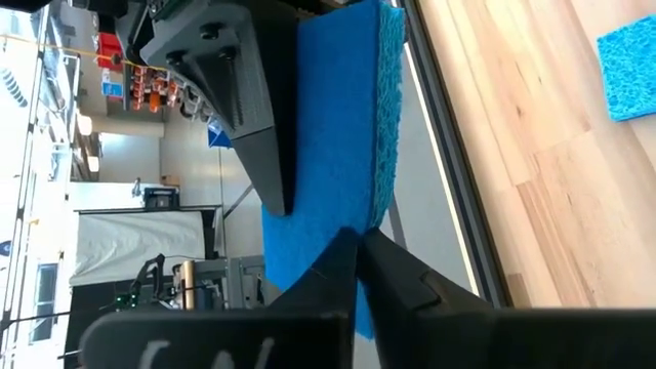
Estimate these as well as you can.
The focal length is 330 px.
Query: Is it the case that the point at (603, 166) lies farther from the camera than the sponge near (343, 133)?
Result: yes
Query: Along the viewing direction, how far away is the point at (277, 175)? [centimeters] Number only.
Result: 12.1
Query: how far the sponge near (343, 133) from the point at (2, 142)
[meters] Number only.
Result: 5.228
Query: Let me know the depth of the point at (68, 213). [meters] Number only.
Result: 4.102
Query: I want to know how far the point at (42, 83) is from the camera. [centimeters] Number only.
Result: 412.7
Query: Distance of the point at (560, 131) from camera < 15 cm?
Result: no
